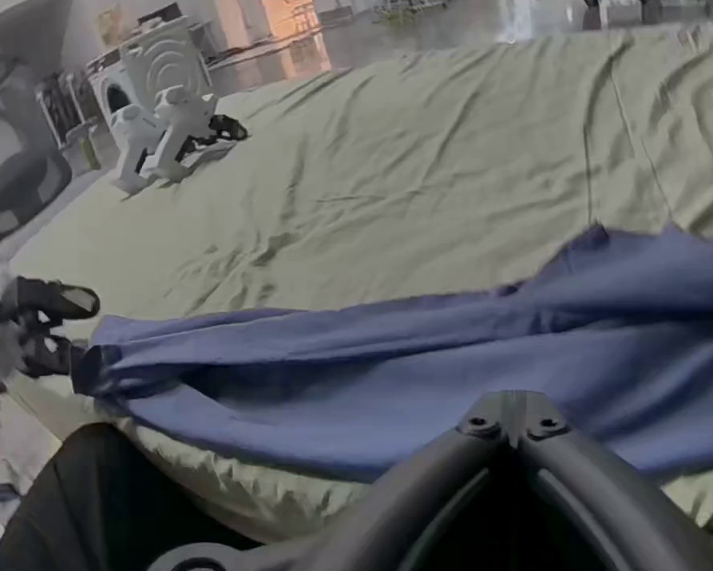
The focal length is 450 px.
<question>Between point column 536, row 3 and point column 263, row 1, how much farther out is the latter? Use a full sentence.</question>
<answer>Relative to point column 536, row 3, point column 263, row 1 is further back by 107.3 inches.</answer>
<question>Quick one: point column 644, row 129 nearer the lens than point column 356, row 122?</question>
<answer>Yes</answer>
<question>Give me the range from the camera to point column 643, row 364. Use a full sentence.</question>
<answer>In this image, the depth of point column 643, row 364 is roughly 8.9 inches.</answer>
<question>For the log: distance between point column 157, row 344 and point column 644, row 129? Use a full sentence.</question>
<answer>Going straight from point column 157, row 344 to point column 644, row 129 covers 23.8 inches.</answer>
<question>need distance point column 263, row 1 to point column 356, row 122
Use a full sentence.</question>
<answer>Going straight from point column 263, row 1 to point column 356, row 122 covers 297.8 inches.</answer>
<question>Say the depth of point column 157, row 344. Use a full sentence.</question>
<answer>Seen from the camera, point column 157, row 344 lies at a depth of 16.4 inches.</answer>
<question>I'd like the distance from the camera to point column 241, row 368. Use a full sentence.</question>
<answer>Point column 241, row 368 has a depth from the camera of 14.7 inches.</answer>
